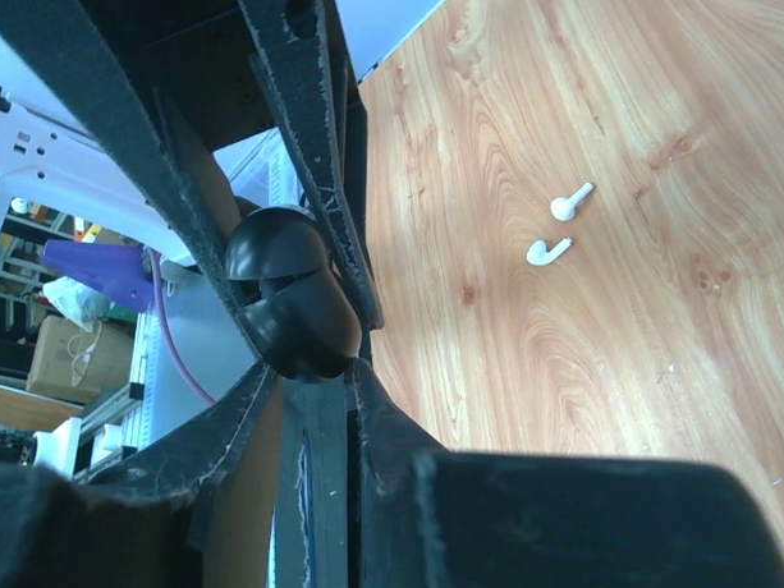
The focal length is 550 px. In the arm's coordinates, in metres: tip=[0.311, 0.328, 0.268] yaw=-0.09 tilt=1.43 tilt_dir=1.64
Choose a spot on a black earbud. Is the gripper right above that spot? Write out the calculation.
Black earbud: pixel (301, 322)
Where the gripper would land: (663, 480)
Offset right in the image ≈ 0.023 m, after correcting for the viewing angle (in raw pixels, the point is left of the landing spot)
Offset up in the image ≈ -0.001 m
Image right, in the arm's axes = (cos(yaw), sin(yaw)) = (cos(-0.09), sin(-0.09)) = (0.996, -0.090)
Image up, in the arm's axes = (-sin(yaw), cos(yaw)) = (0.090, 0.996)
Move = offset right · image right + offset up · image up = 0.023 · (0.996, -0.090) + (-0.001) · (0.090, 0.996) = (0.023, -0.003) m
Goal = tip + move = (0.311, 0.328) + (0.023, -0.003) = (0.334, 0.325) m
Distance to move = √(0.023² + (-0.003)²) = 0.023 m
Lined up (within 0.02 m)? 0.023 ≥ 0.02, so no
